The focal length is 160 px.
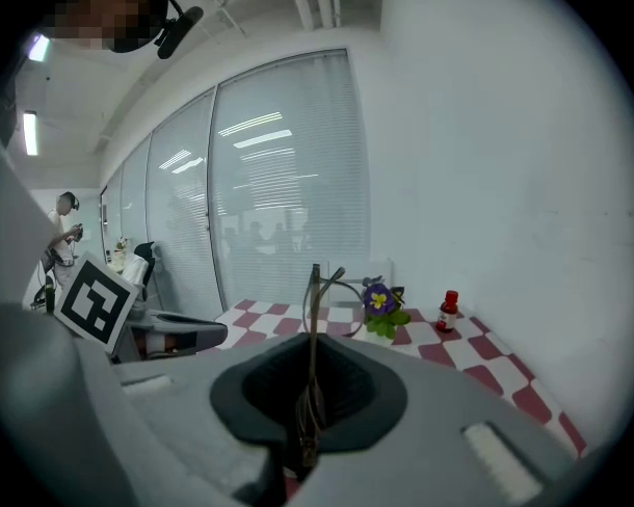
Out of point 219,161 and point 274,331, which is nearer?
point 274,331

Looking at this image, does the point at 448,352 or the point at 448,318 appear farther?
the point at 448,318

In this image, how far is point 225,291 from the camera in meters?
1.110

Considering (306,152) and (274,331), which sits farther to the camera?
(306,152)

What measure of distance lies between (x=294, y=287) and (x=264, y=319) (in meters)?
0.543

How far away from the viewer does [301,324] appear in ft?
1.339

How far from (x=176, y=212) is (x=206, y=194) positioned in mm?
449

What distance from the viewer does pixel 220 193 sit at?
0.978 m

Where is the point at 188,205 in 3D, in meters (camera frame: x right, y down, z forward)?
(-1.055, -0.404, 1.052)

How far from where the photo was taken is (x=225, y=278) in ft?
3.573

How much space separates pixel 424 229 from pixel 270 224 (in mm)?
856

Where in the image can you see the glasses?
(315, 288)

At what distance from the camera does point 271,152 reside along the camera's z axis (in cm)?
86.7

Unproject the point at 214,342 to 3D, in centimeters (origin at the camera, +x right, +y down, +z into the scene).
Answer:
(-12.9, 11.2, 16.1)

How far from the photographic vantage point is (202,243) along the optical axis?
108.0cm

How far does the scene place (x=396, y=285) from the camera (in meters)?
0.819

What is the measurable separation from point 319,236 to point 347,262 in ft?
0.719

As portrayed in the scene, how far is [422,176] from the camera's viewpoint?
0.635 metres
